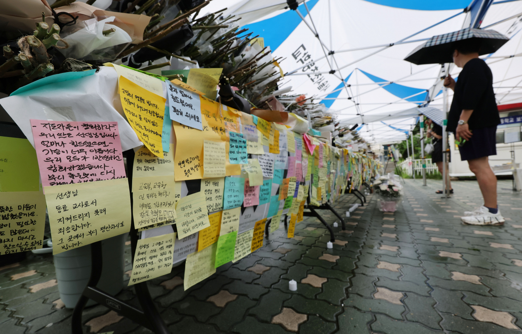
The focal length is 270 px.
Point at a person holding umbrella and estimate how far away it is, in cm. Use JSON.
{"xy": [470, 106], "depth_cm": 199.7}
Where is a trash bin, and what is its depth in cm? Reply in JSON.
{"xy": [82, 270], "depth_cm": 101.7}
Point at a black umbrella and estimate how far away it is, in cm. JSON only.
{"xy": [449, 42], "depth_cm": 226.8}
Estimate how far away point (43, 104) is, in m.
0.430
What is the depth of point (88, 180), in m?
0.466
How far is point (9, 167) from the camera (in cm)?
42.8
